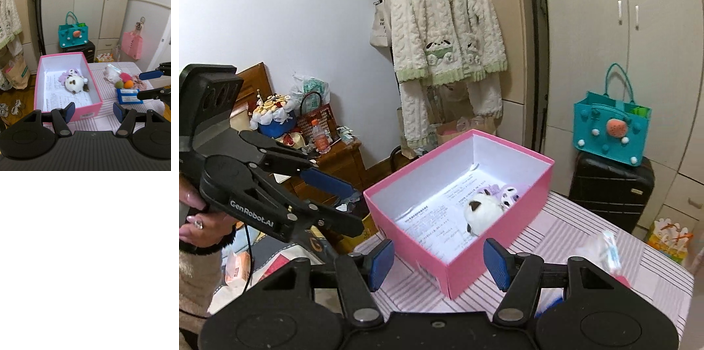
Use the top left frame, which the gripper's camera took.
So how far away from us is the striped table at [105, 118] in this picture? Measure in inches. 14.3 inches.
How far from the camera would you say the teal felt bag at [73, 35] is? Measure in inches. 34.1 inches.
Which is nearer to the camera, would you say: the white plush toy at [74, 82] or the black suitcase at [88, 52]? The white plush toy.
